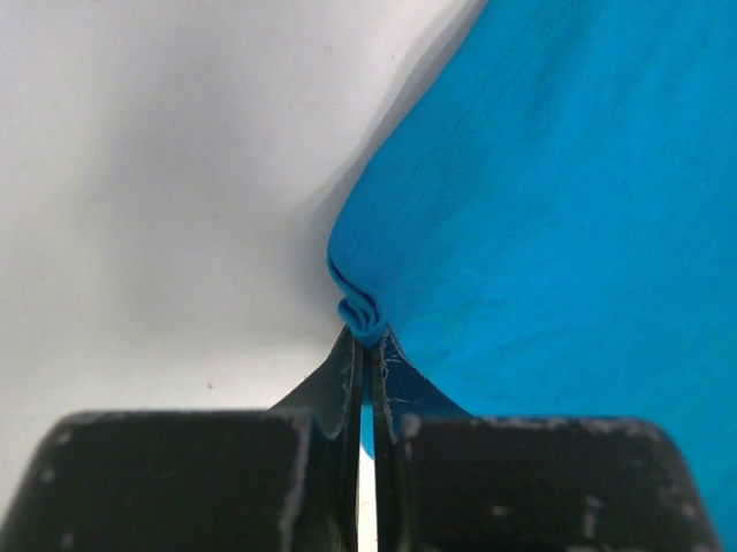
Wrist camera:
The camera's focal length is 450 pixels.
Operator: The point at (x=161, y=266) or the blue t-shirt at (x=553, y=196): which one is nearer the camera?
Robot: the point at (x=161, y=266)
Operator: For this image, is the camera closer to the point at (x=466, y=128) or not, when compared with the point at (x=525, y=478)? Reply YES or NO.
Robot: NO
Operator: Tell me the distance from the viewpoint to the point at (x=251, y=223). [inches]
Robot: ~5.2 in
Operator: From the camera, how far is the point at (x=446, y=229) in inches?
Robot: ~5.8 in
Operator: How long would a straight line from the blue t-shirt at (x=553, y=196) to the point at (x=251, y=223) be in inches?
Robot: ~4.0 in
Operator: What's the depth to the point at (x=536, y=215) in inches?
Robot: ~6.2 in
